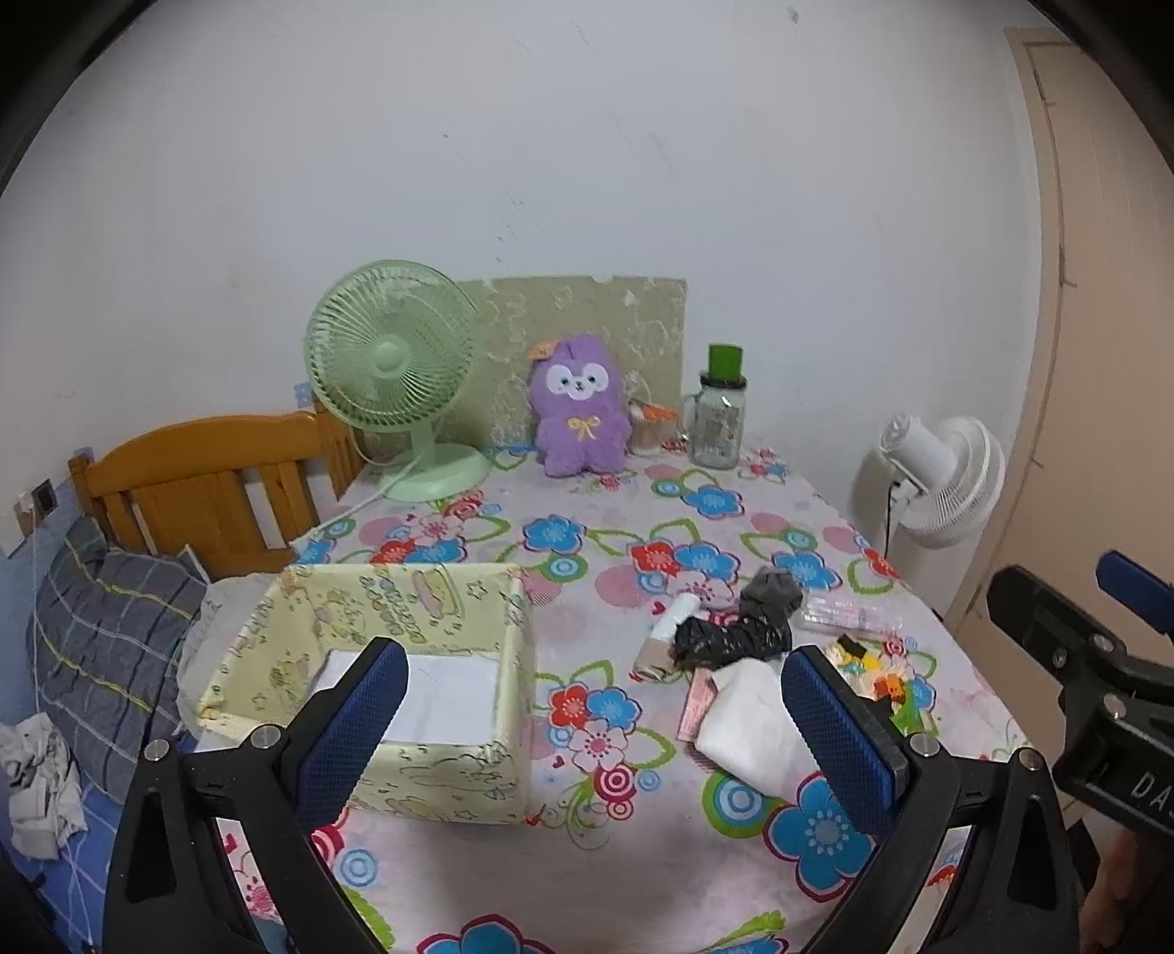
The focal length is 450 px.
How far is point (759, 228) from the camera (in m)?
0.627
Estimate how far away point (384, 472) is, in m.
0.645
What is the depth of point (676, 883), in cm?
19.7
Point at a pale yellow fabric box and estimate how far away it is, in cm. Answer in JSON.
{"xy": [448, 610], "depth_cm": 32.2}
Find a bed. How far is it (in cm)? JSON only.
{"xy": [210, 495], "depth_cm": 69.3}
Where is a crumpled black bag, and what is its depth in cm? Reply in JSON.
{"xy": [734, 639], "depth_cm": 33.2}
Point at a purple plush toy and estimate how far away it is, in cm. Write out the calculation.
Position in the image: (580, 415)
Edges: (536, 413), (621, 400)
Size in pixels = sqrt((621 - 536)^2 + (413 - 400)^2) = 86 px
Real size ≈ 12.8 cm
Distance = focal length * real size / size in pixels = 450 * 12.8 / 86 = 67.0 cm
